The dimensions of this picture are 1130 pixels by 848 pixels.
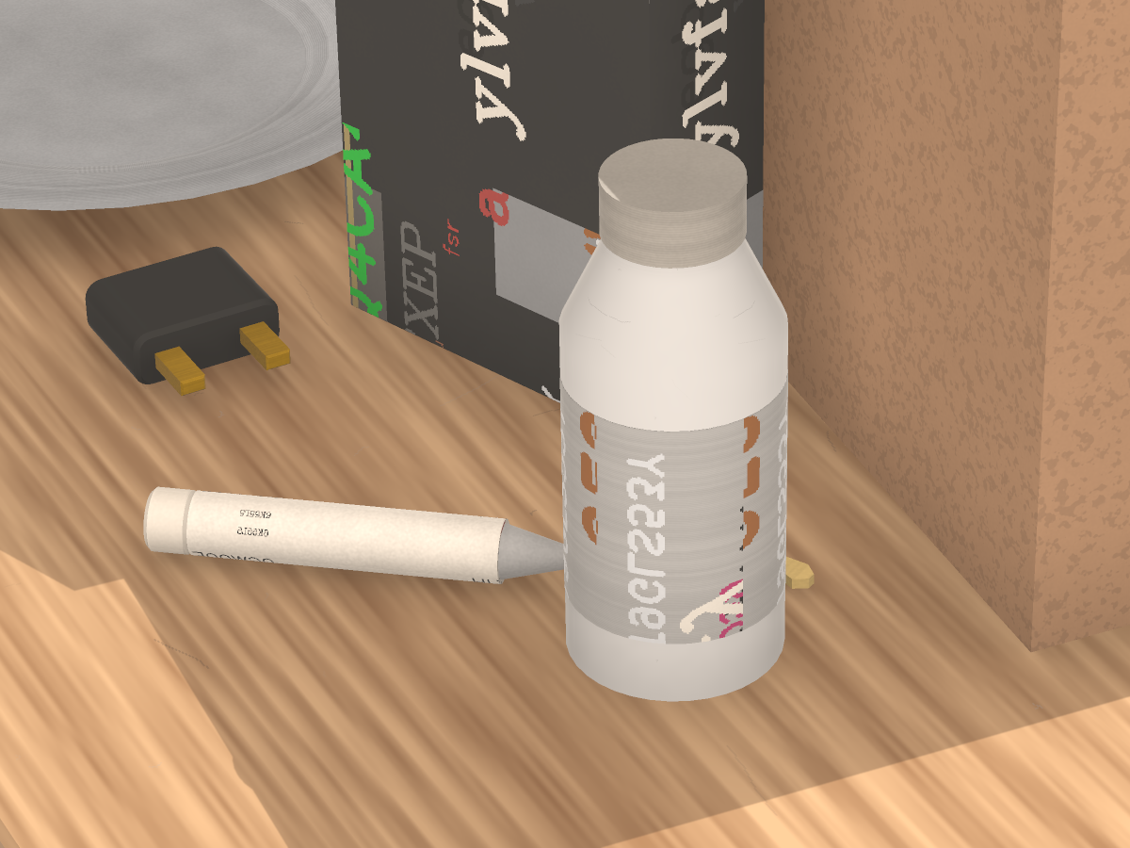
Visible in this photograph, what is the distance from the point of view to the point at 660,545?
0.90 metres

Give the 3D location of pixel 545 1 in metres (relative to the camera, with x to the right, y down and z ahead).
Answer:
(-0.004, -0.093, 0.966)

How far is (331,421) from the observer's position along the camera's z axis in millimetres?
1019

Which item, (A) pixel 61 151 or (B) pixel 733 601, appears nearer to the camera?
(B) pixel 733 601

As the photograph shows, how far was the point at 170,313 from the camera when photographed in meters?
1.03

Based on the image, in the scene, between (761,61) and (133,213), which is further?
(133,213)

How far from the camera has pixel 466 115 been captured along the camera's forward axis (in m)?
1.00

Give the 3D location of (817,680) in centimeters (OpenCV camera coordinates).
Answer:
(5.4, 5.5, 93.0)

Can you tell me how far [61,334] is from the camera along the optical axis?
105.3cm

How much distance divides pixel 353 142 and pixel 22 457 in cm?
10.9

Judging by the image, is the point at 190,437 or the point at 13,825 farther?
the point at 190,437

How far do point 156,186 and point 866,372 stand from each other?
0.666 feet

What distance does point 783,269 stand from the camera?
101.6 centimetres

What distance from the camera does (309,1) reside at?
1181mm

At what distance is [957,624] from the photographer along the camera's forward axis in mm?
947

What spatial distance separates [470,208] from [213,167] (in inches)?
4.18

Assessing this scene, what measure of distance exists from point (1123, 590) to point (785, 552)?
7.4 centimetres
